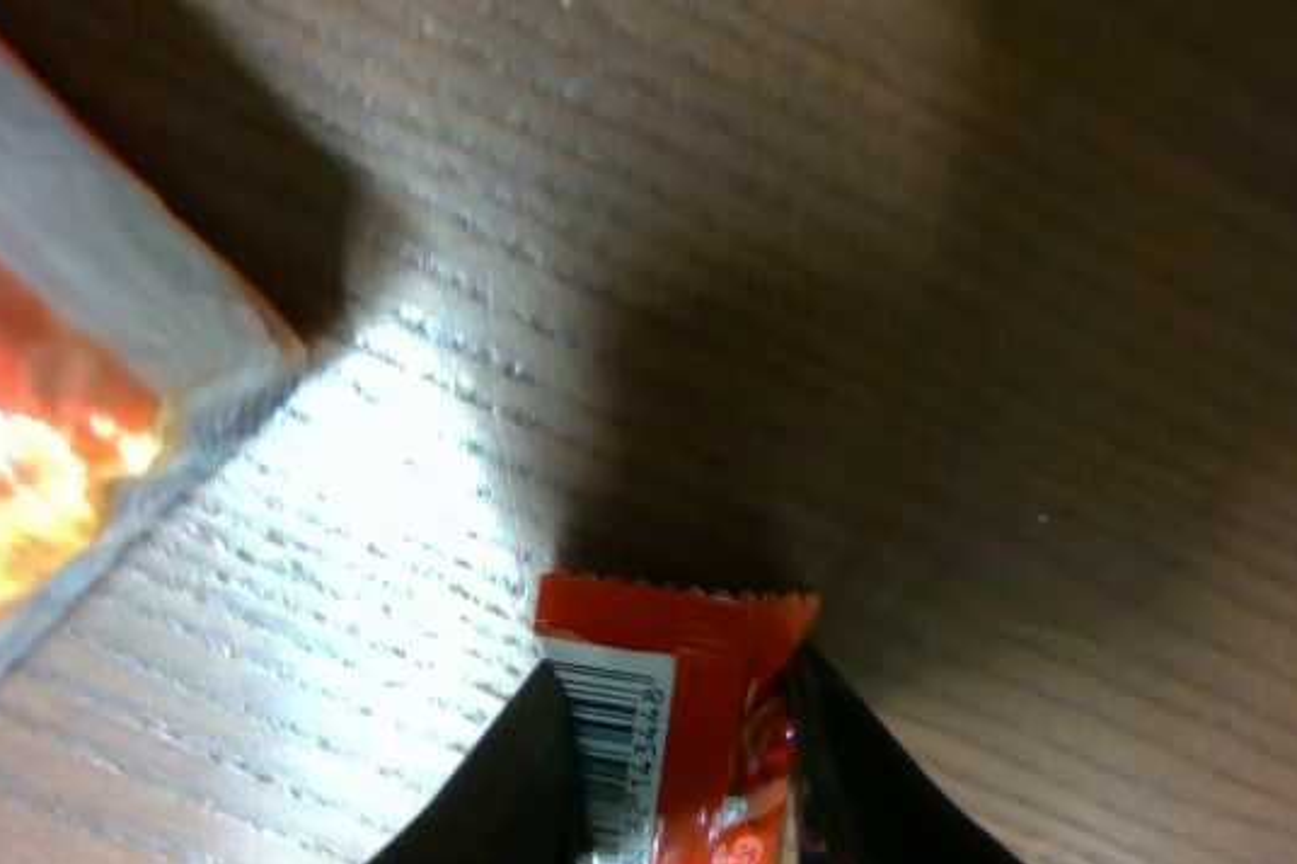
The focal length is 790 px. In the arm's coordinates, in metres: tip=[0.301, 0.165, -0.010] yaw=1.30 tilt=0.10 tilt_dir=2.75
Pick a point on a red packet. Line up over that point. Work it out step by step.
Red packet: pixel (666, 657)
Going straight down, the gripper lands at: (661, 720)
Error right in the image ≈ 0.000 m
Error up in the image ≈ 0.015 m
Image right, in the arm's axes = (cos(yaw), sin(yaw)) = (cos(1.30), sin(1.30)) = (0.267, 0.964)
Image up, in the arm's axes = (-sin(yaw), cos(yaw)) = (-0.964, 0.267)
Move = error right · image right + error up · image up = 0.000 · (0.267, 0.964) + 0.015 · (-0.964, 0.267) = (-0.014, 0.004) m
Target = tip + move = (0.301, 0.165) + (-0.014, 0.004) = (0.287, 0.169) m
Distance to move = √((-0.014)² + 0.004²) = 0.015 m
Lined up already (within 0.02 m)? 0.015 < 0.02, so yes
